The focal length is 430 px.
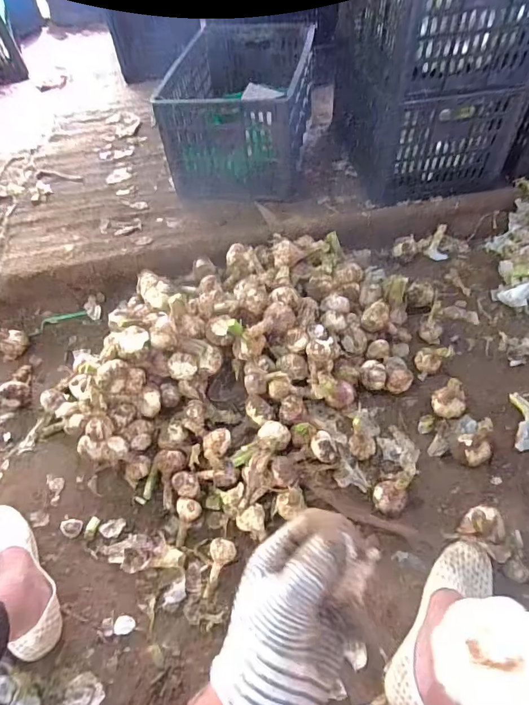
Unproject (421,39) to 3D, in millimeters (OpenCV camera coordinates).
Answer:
(267, -533, 728)

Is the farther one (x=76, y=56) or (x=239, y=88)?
(x=76, y=56)

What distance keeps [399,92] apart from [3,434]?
0.997 metres

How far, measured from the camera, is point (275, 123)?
2.851ft

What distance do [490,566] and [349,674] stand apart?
243mm

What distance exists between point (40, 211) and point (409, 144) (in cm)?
85.8

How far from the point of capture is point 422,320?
0.852m

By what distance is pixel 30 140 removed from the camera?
4.164 feet

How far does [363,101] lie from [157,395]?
0.769 meters

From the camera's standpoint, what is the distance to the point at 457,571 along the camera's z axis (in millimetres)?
579

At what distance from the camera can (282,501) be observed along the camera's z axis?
673 mm

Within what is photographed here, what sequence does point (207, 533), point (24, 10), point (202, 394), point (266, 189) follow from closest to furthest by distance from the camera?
point (207, 533), point (202, 394), point (266, 189), point (24, 10)

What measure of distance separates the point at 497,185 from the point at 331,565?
0.990 m

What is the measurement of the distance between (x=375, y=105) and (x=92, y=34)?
1430 millimetres

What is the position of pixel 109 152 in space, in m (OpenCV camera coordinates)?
(-0.427, -0.549, 1.176)

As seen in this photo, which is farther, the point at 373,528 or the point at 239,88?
the point at 239,88

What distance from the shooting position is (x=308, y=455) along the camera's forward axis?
28.18 inches

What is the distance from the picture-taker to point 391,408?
773mm

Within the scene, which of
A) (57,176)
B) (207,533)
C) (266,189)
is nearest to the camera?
(207,533)

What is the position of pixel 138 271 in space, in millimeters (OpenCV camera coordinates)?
(-283, -182, 961)

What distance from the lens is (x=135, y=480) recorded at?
2.450ft

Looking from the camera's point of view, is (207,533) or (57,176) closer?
(207,533)

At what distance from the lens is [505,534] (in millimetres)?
612
